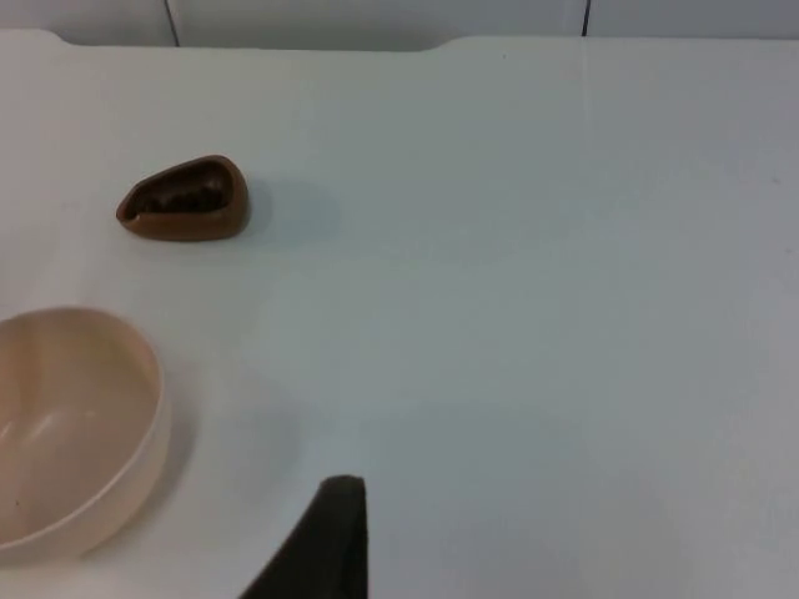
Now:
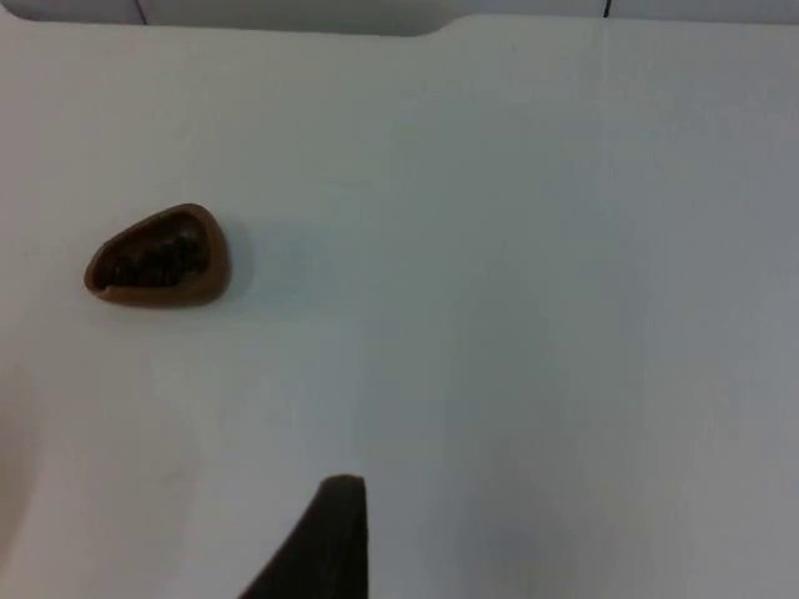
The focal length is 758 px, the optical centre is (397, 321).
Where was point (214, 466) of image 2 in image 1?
[228, 361]
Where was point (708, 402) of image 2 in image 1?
[700, 305]
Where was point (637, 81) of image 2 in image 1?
[616, 78]
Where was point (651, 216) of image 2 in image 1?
[636, 170]
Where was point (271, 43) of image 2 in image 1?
[293, 58]
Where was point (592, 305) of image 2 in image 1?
[586, 234]
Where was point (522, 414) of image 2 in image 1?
[524, 317]
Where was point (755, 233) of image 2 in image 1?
[733, 181]
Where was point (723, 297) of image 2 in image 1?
[707, 227]
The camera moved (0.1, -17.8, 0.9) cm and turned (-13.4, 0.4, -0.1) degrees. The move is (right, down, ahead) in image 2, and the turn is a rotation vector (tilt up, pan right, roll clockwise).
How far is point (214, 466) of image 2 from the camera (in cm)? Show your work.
In image 1: (228, 361)
Lens distortion: small
Corrected for the turn = (228, 361) rotated by (13.4, -0.4, 0.1) degrees = (220, 182)
Shift in y = 182 - 466 = -284 px
Pixels from centre = 182 - 321 = -139 px
Depth = (focal length × move down - pixels from centre × move ahead) / shift = (758 × (-17.8) - (-139) × 0.9) / (-284) = (-13492.4 - (-125.1)) / (-284) = -13367.3 / (-284) = 47.1 cm
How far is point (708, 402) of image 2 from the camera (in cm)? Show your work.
In image 1: (700, 305)
Lens distortion: small
Corrected for the turn = (700, 305) rotated by (13.4, -0.4, 0.1) degrees = (704, 124)
Shift in y = 124 - 402 = -278 px
Pixels from centre = 124 - 321 = -197 px
Depth = (focal length × move down - pixels from centre × move ahead) / shift = (758 × (-17.8) - (-197) × 0.9) / (-278) = (-13492.4 - (-177.3)) / (-278) = -13315.1 / (-278) = 47.9 cm
